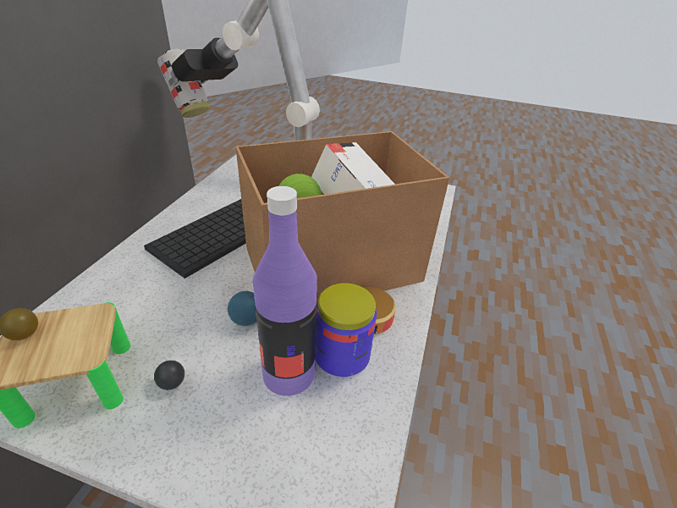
Where along the depth axis is the surface at (327, 190), counting from the camera?
The depth is 68.3 cm.
Where along the depth axis is the jar at (344, 329), counting from the camera?
The depth is 53.0 cm.
Where along the depth axis is the ball at (18, 324), counting from the camera?
The depth is 49.1 cm.
